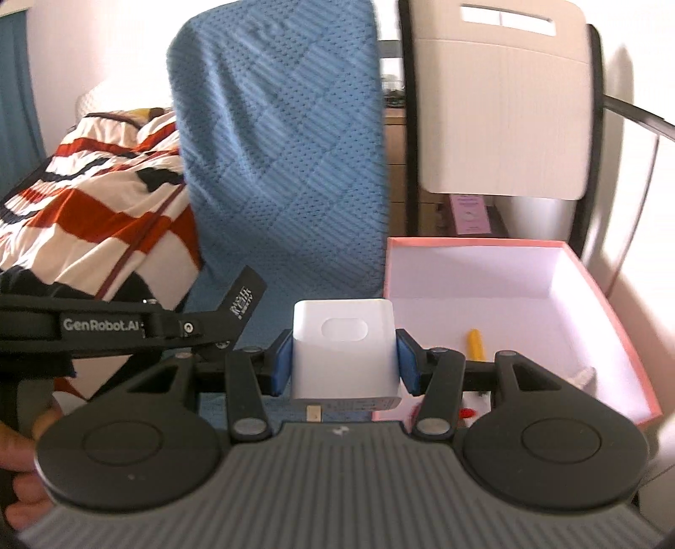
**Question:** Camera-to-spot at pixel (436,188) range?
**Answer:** Seen from the camera, the spot at pixel (436,188) lies at a depth of 0.413 metres.

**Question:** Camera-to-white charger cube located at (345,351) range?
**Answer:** Seen from the camera, the white charger cube located at (345,351) lies at a depth of 0.114 metres.

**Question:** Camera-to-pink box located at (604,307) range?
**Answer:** Seen from the camera, the pink box located at (604,307) lies at a depth of 0.289 metres.

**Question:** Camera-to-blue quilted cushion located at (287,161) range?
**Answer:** Seen from the camera, the blue quilted cushion located at (287,161) lies at a depth of 0.425 metres.

